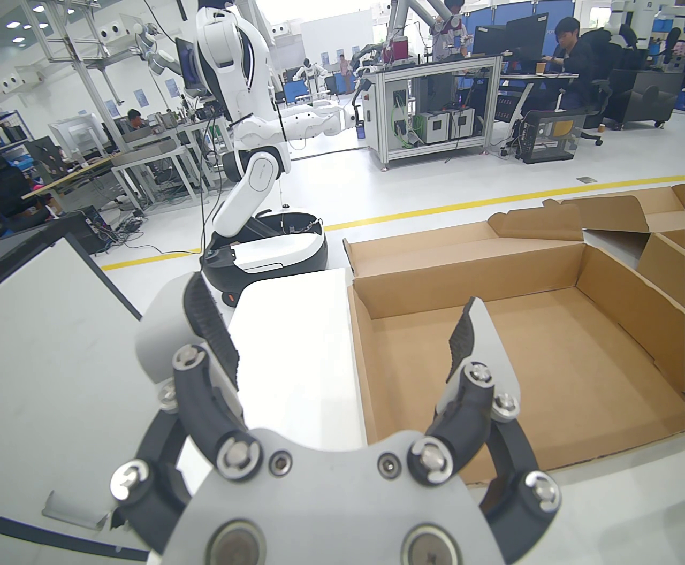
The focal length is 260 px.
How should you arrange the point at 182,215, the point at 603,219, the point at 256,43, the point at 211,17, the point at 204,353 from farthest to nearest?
the point at 182,215, the point at 256,43, the point at 211,17, the point at 603,219, the point at 204,353

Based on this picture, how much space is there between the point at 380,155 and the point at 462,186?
1015 millimetres

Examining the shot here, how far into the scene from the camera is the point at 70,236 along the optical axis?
0.407m

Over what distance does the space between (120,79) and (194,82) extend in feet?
16.401

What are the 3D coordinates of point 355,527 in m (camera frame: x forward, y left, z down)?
(0.048, -0.004, 0.048)

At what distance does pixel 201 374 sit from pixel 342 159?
143.35 inches

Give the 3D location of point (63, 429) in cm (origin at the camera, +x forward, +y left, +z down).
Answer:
(32.2, 37.6, 20.0)

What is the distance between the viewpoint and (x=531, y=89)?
7.403ft

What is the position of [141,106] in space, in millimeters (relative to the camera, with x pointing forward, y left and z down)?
(4081, 3278, -3057)

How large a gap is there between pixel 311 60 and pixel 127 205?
12.666 feet

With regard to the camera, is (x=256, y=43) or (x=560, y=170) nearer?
(x=256, y=43)

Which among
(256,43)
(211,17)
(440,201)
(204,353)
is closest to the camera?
(204,353)

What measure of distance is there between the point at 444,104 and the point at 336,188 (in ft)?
5.407

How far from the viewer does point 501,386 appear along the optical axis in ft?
0.265

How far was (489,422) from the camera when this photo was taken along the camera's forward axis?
0.068 m

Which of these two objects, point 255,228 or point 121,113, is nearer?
point 255,228

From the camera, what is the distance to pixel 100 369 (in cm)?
39.8

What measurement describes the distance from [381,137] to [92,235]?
3143 millimetres

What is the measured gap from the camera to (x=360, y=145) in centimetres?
369.9

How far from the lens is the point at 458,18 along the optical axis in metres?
2.218

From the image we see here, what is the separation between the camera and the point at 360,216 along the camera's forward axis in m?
2.128

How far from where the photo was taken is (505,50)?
2.253 m
